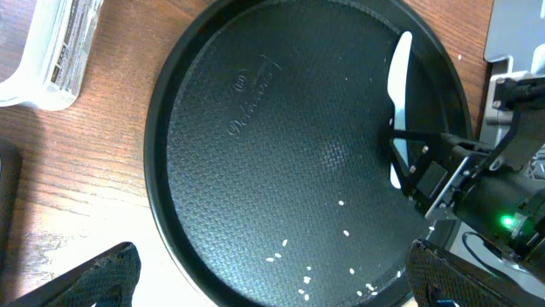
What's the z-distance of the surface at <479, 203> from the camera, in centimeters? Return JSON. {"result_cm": 21.8}
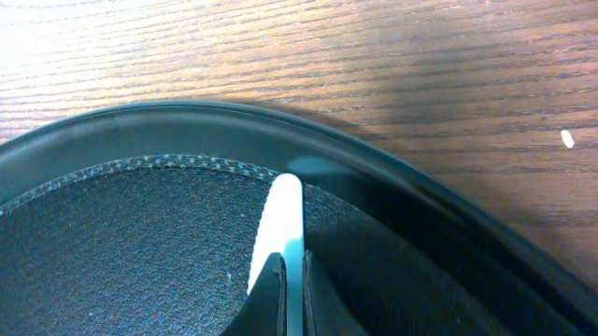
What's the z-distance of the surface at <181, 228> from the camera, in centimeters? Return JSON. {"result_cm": 12.3}
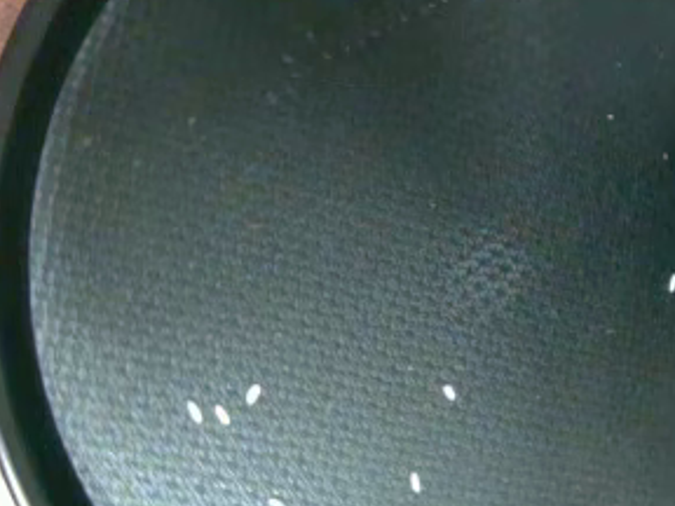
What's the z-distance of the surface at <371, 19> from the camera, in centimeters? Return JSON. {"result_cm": 27.7}
